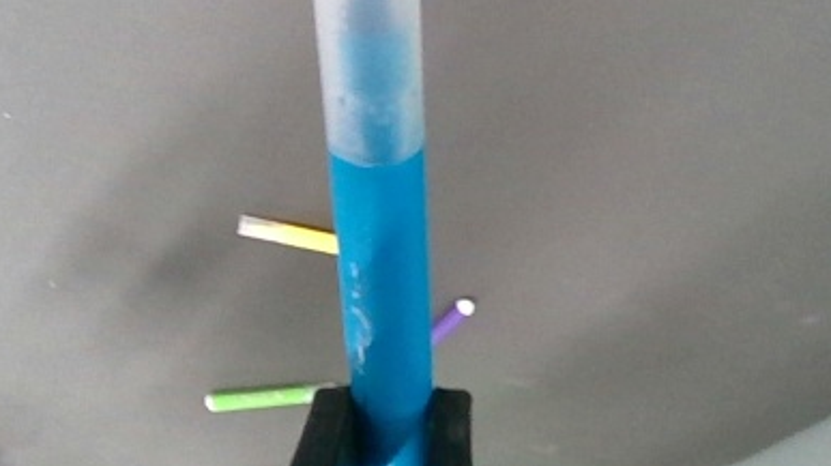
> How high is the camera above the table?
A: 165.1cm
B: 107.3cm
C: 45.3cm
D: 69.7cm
C
